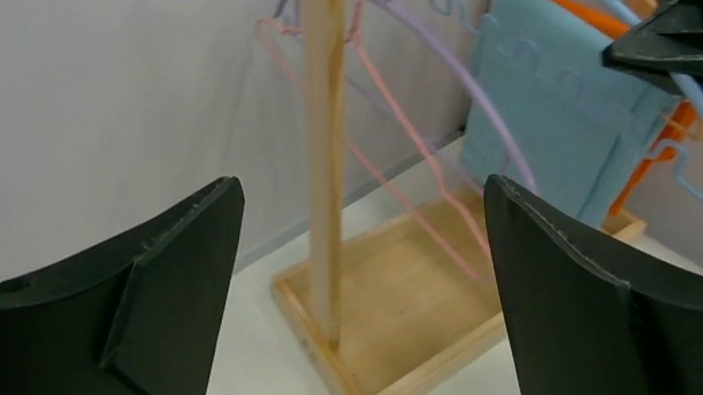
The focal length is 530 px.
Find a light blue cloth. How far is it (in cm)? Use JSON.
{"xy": [585, 121], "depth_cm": 65.4}
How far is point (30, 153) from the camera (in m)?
0.546
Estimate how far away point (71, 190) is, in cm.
59.7
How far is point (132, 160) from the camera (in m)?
0.636
